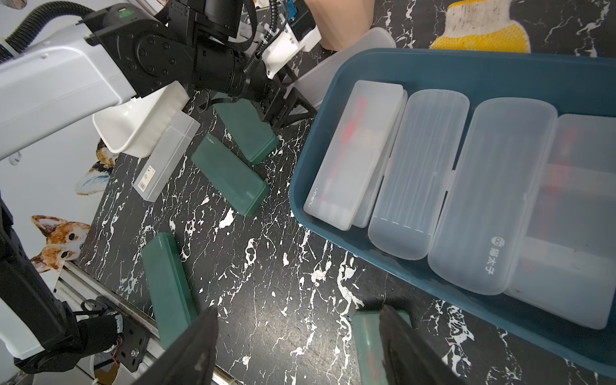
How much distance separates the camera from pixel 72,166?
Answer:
586 millimeters
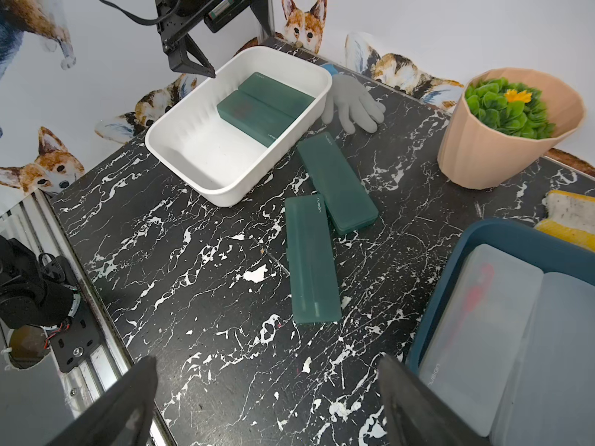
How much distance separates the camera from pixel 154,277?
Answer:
412 millimeters
